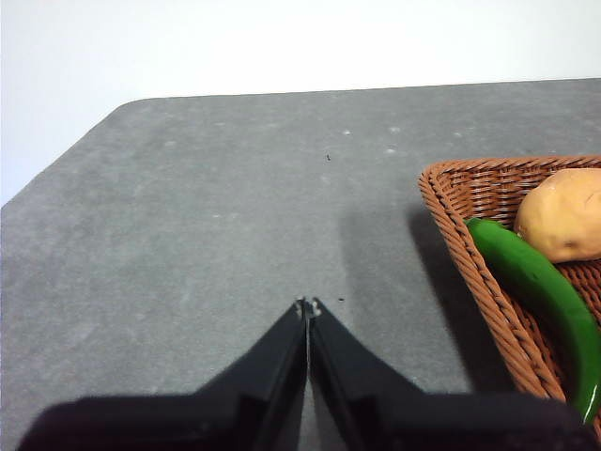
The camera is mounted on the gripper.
- distance from camera to pixel (86, 310)?
1. 871 mm 2. 313 mm 3. 1452 mm 4. 522 mm
- 2
- What's the depth to pixel (458, 28)?
1. 154 mm 2. 72 mm 3. 706 mm 4. 330 mm
- 3
- Depth to pixel (377, 133), please.
1. 575 mm 2. 230 mm 3. 145 mm 4. 363 mm
- 1
- Could you estimate how far pixel (160, 301) is from the camera?
1. 71 mm 2. 150 mm 3. 318 mm 4. 34 mm
- 3
- Farther one, pixel (442, 198) or pixel (366, 423)?
1. pixel (366, 423) 2. pixel (442, 198)
- 2
- What depth would a depth sensor at the camera report for pixel (395, 91)?
1. 727 mm 2. 1023 mm
- 1
